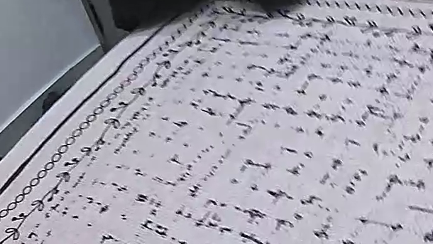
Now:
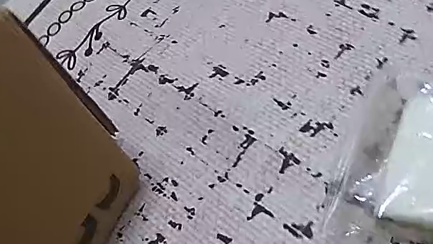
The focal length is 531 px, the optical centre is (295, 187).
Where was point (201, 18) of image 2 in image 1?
[64, 240]
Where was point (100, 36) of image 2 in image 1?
out of view
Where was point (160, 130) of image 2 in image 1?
out of view
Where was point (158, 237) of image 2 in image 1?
out of view
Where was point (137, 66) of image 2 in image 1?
out of view
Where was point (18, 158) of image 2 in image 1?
out of view
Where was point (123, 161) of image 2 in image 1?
out of view
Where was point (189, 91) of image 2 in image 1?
out of view
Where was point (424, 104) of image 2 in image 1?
out of view
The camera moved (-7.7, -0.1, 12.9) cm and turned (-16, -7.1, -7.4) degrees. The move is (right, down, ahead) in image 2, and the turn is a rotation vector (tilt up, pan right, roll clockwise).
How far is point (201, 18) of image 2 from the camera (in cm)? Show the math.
Same point in image 1: (64, 240)
Lens distortion: too large to triangulate
Depth ≈ 25.1 cm
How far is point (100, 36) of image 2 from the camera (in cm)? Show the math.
Same point in image 1: out of view, so can't triangulate
Depth ≈ 27.4 cm
